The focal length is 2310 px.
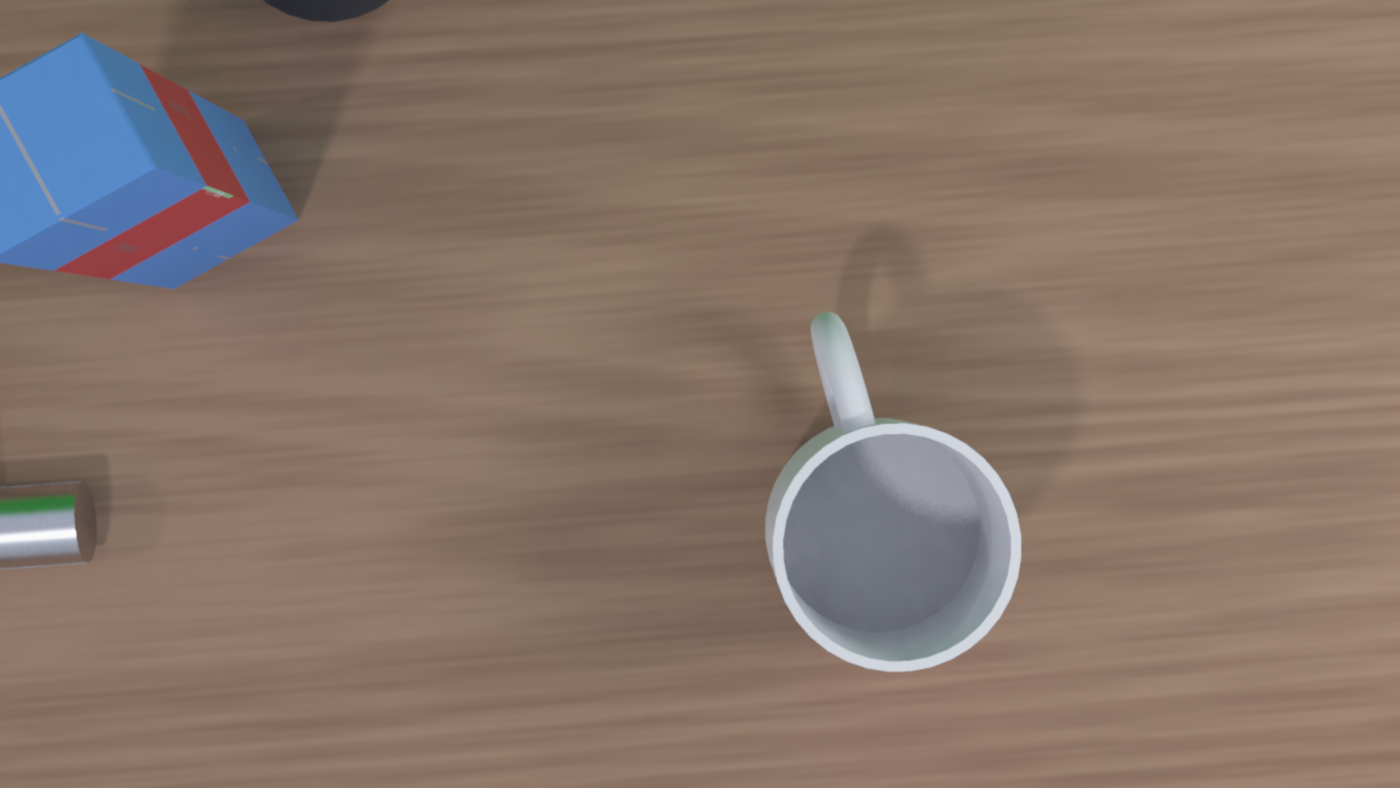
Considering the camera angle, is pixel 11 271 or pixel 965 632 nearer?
pixel 965 632

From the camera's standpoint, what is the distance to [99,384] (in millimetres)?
767

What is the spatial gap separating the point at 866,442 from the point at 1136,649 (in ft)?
0.372

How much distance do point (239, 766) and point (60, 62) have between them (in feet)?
0.949

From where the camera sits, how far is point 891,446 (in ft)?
2.504

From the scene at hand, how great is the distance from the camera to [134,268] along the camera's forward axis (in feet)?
2.255

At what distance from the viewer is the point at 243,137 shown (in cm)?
74.3

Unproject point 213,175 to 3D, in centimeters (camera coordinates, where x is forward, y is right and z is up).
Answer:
(64.3, -13.5, 6.1)

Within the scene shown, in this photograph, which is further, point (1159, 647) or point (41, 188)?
point (1159, 647)

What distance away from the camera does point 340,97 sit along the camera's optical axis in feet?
2.514

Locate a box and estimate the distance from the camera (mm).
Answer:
[125, 172], 565 mm

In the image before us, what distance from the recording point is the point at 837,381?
2.284ft

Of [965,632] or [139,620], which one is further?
[139,620]

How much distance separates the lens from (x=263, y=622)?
76.8cm

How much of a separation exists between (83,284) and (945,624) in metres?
0.305

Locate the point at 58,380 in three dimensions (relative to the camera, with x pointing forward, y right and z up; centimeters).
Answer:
(76.7, -21.3, 0.4)

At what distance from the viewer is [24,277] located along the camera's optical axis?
0.767m

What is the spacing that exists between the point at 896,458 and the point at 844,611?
5.3 cm
